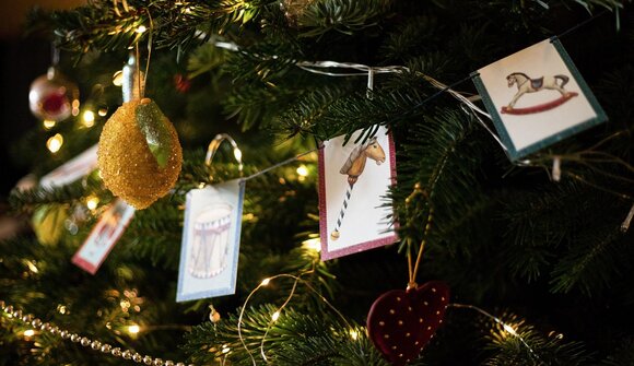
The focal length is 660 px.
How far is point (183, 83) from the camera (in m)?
0.874
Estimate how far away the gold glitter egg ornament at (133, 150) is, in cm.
51.7
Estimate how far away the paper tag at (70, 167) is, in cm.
89.8
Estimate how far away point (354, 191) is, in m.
0.510
